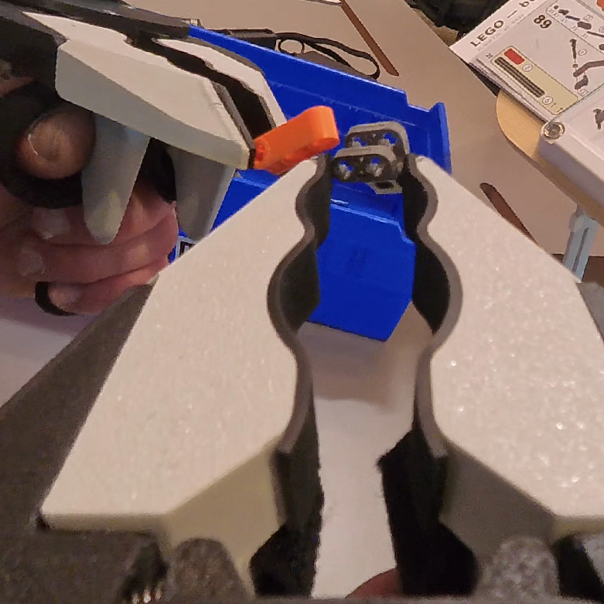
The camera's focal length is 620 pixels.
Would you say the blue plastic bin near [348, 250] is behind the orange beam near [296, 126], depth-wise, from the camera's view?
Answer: yes
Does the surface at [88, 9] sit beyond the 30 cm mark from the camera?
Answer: no
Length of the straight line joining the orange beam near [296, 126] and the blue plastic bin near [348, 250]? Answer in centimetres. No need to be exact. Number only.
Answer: 24
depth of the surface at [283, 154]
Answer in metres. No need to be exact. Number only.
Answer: 0.14
